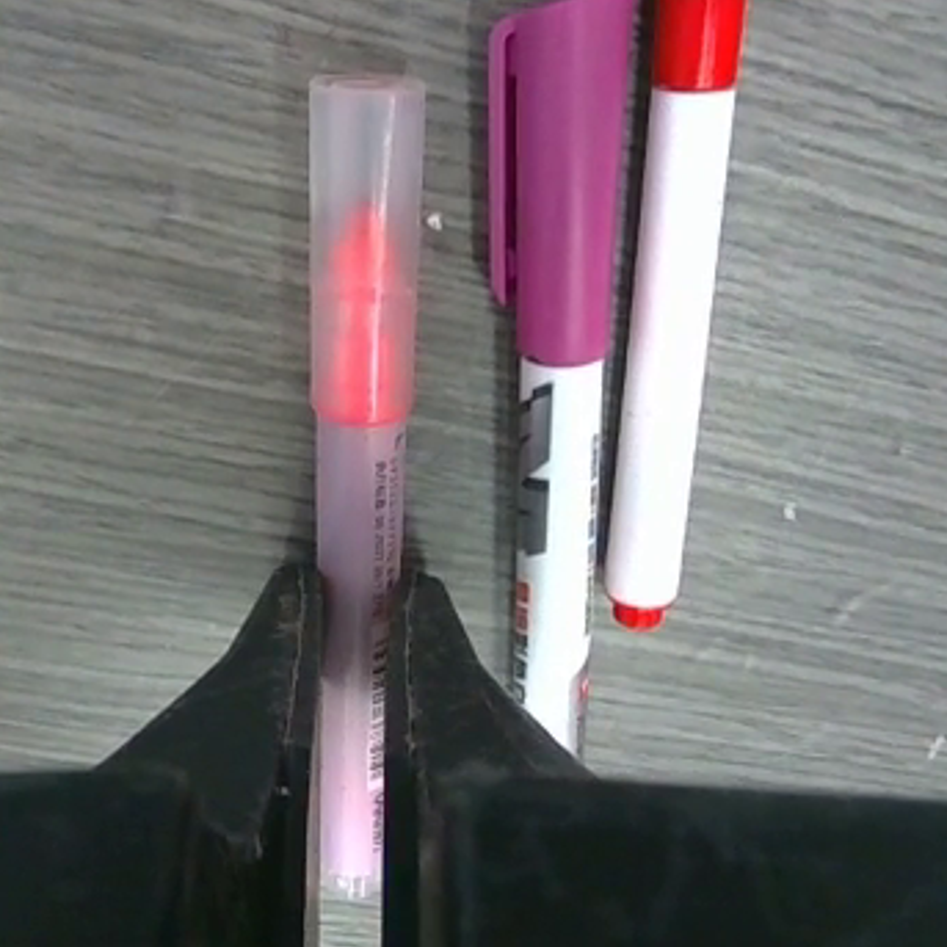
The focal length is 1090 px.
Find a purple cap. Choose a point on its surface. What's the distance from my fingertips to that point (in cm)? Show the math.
Where the fingertips would meet: at (346, 594), depth ≈ 14.9 cm
Purple cap: at (561, 53), depth ≈ 11.2 cm
Ahead = object depth - fingertip depth = 11.2 - 14.9 = -3.7 cm
Right of the fingertips ≈ 2.3 cm
Down from the fingertips ≈ -6.0 cm
Total distance = √(ahead² + right² + down²) = √((-3.7)² + 2.3² + (-6.0)²) = 7.4 cm
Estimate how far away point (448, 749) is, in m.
0.085
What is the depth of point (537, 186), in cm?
12.0
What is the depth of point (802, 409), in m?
0.143
